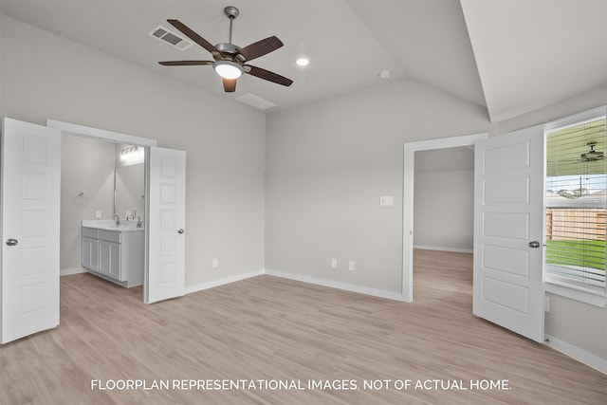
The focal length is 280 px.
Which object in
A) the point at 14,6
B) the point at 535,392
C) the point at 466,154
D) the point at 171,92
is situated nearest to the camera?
the point at 535,392

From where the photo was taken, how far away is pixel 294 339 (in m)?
2.79

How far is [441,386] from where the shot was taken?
2.07 m

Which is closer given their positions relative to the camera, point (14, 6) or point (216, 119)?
point (14, 6)

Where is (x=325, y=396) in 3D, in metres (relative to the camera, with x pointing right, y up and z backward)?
(0.15, -1.34, -1.95)

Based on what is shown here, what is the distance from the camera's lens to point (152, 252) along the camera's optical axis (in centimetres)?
373

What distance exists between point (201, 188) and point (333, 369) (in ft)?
10.6

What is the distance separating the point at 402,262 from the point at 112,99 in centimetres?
429

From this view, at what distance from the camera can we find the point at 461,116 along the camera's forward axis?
3.57 meters

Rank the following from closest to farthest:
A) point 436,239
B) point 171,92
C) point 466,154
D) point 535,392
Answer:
point 535,392, point 171,92, point 466,154, point 436,239

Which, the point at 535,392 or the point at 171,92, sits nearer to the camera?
the point at 535,392

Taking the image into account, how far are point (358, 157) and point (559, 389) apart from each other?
3275 millimetres

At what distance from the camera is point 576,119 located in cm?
256

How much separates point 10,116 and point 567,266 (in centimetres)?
554

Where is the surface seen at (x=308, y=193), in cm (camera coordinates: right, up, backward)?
(9, 17, -495)

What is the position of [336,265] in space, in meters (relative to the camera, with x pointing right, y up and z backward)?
(0.53, -1.02, -4.60)

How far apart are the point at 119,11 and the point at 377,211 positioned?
374 centimetres

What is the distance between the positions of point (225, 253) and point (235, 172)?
141 centimetres

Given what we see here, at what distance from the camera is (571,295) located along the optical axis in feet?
8.32

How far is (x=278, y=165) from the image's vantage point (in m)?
5.36

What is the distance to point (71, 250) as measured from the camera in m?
5.31

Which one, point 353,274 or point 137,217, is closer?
point 353,274

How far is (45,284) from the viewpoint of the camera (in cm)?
284
